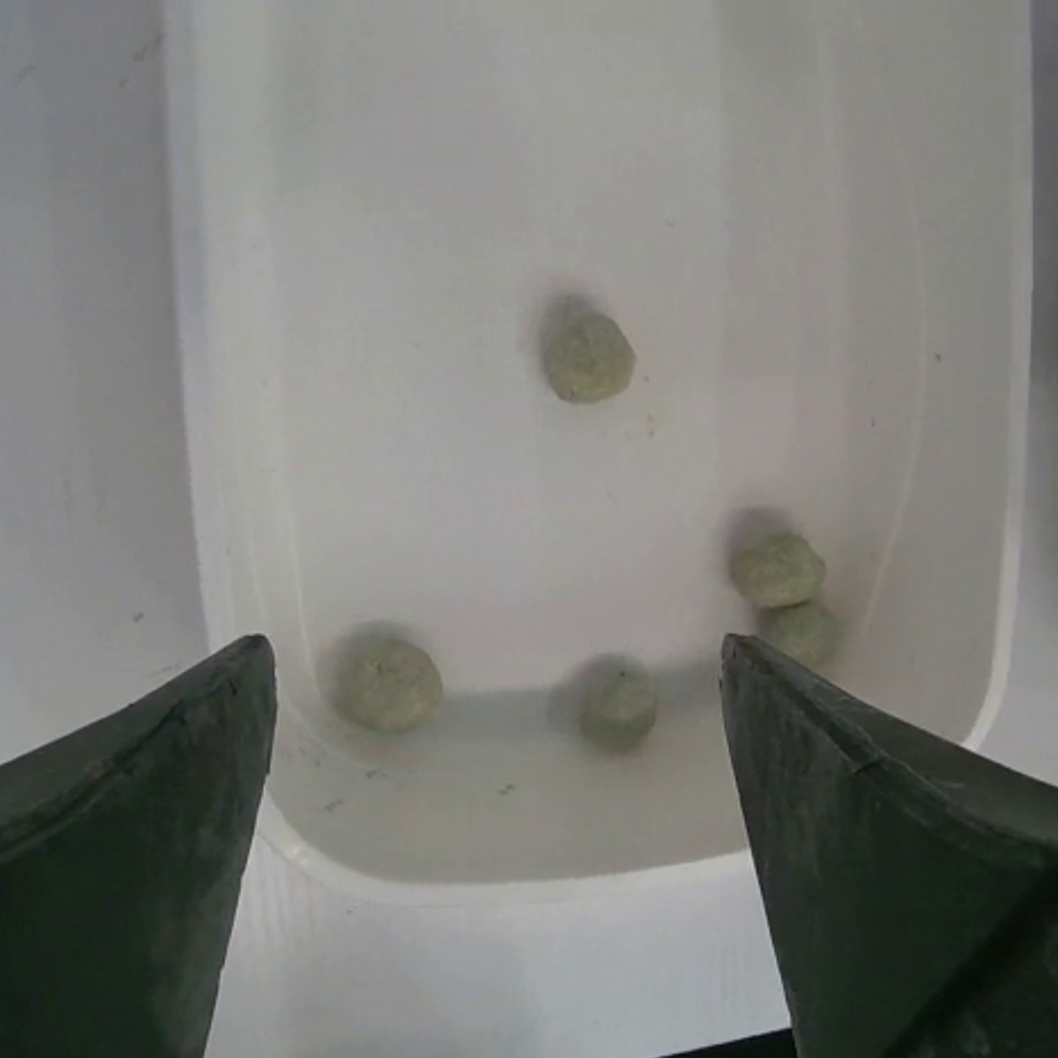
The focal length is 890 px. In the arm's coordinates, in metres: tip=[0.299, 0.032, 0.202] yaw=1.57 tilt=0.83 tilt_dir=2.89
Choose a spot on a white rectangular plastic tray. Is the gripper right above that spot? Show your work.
White rectangular plastic tray: at (786, 187)
Going straight down, the gripper lands at: (373, 560)
Offset right in the picture ≈ 0.171 m
Offset up in the picture ≈ 0.148 m
Picture right, in the arm's axes = (cos(yaw), sin(yaw)) = (cos(1.57), sin(1.57)) = (0.001, 1.000)
Picture up, in the arm's axes = (-sin(yaw), cos(yaw)) = (-1.000, 0.001)
Move = offset right * picture right + offset up * picture up = 0.171 * (0.001, 1.000) + 0.148 * (-1.000, 0.001) = (-0.148, 0.171) m
Goal = tip + move = (0.299, 0.032) + (-0.148, 0.171) = (0.151, 0.203) m
Distance to move = sqrt((-0.148)^2 + 0.171^2) = 0.226 m
Lined up (within 0.02 m)? 0.226 >= 0.02, so no
